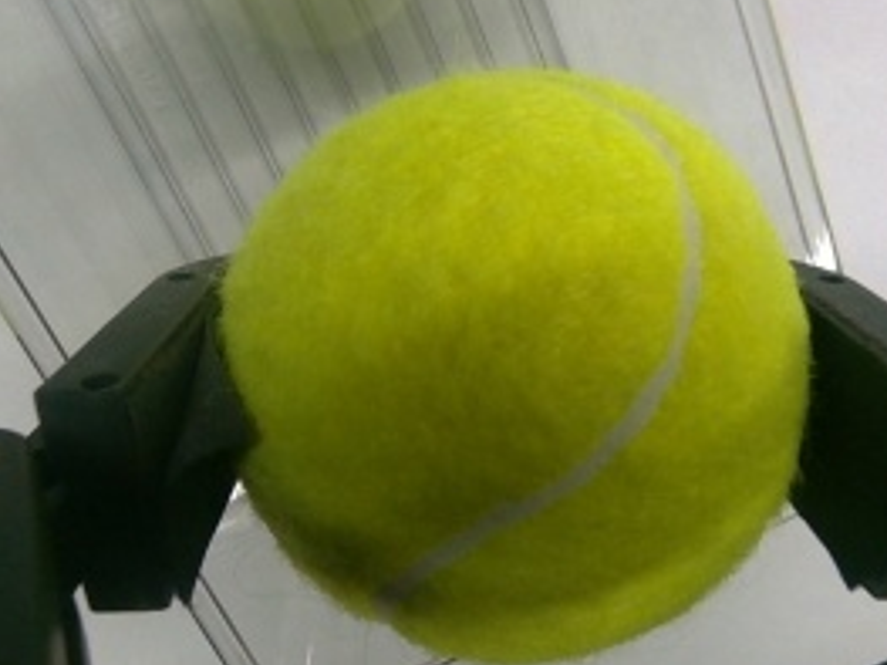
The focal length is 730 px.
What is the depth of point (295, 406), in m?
0.08
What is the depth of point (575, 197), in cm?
6.9
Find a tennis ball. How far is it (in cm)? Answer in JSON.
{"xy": [517, 325], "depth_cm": 6.7}
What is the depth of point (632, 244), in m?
0.07
